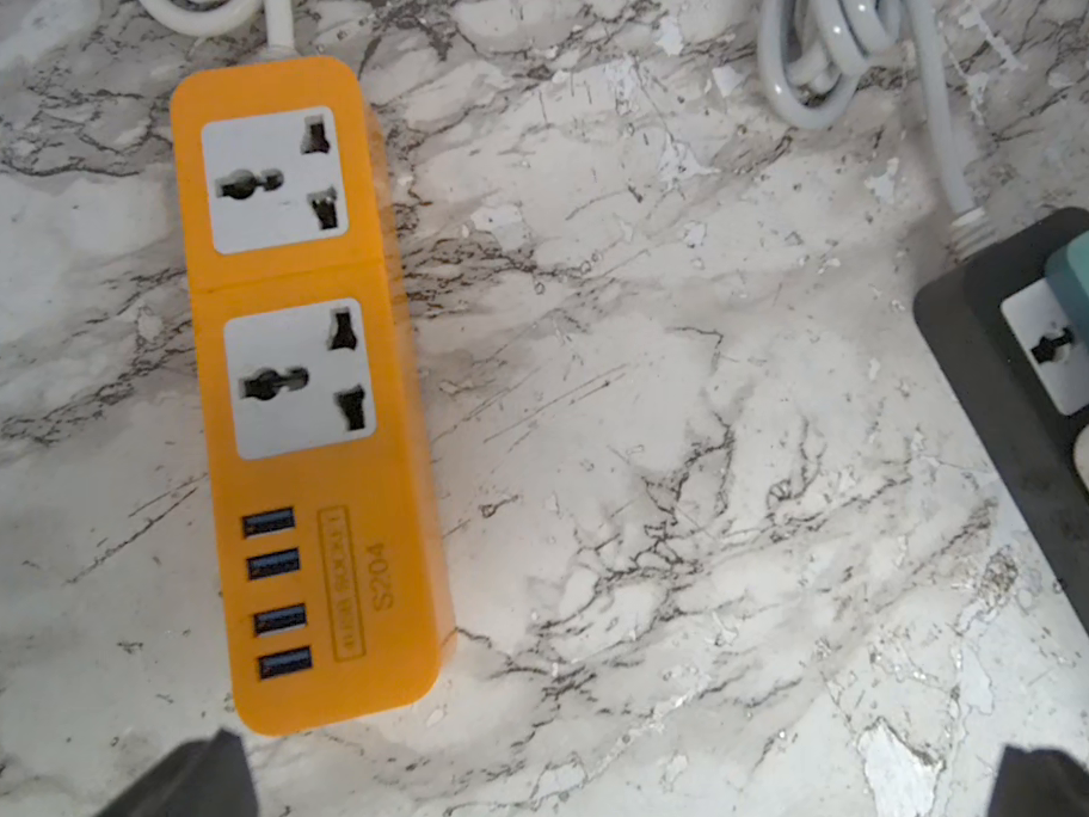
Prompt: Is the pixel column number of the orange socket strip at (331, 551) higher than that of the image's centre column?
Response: no

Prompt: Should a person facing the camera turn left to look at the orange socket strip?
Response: no

